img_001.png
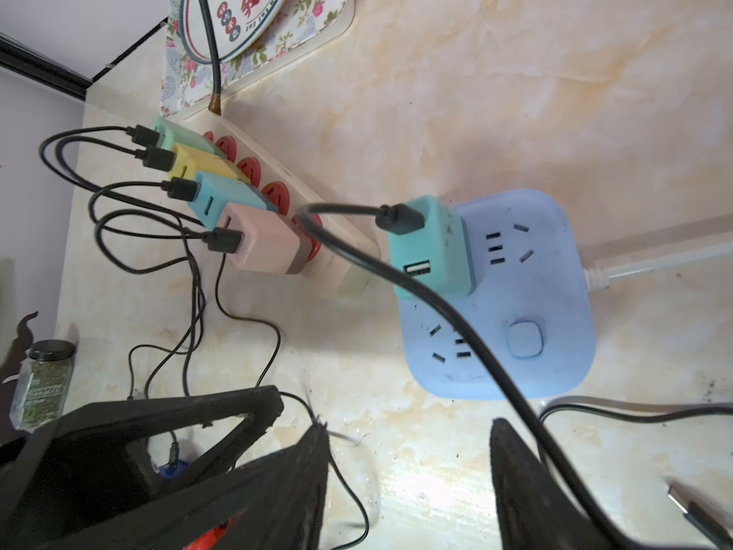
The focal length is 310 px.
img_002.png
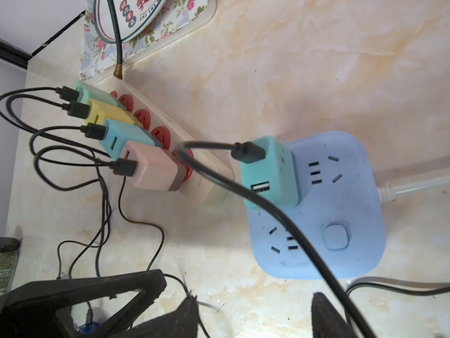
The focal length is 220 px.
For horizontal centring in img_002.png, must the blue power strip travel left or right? left
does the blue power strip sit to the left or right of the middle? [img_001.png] right
